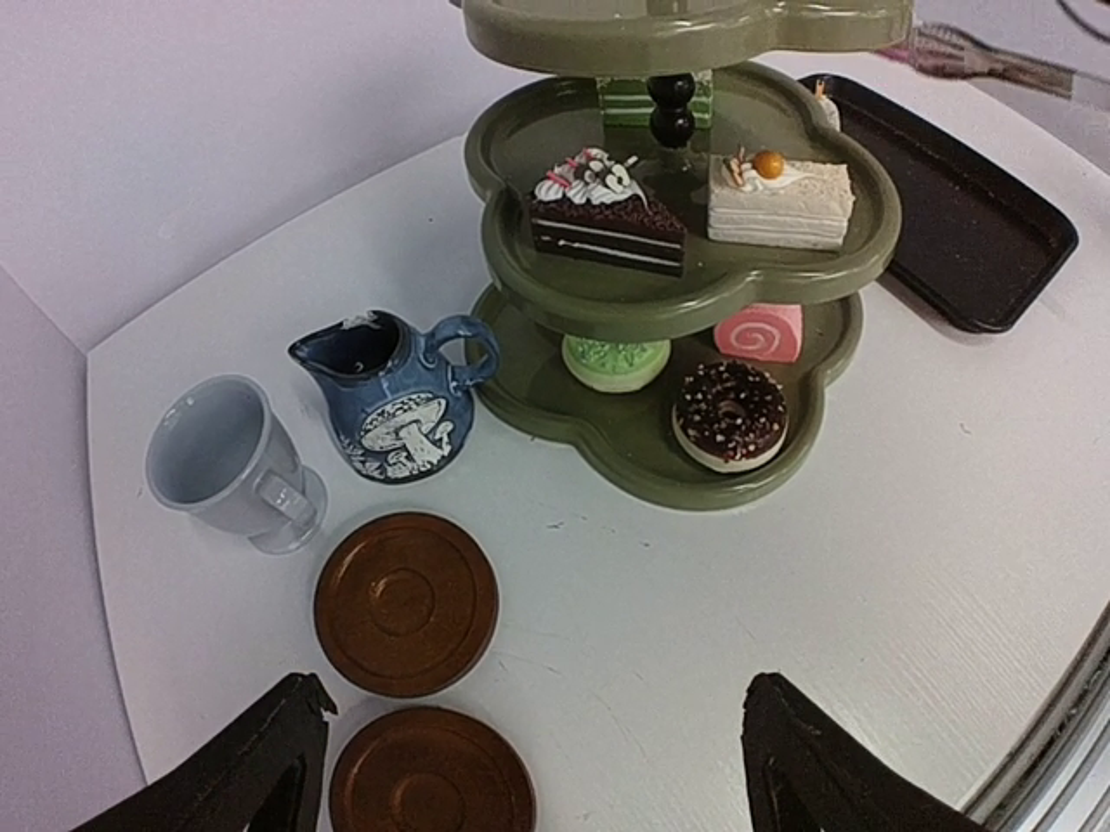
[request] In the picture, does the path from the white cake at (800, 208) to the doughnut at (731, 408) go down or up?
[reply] down
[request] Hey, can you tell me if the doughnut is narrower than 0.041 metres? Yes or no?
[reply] no
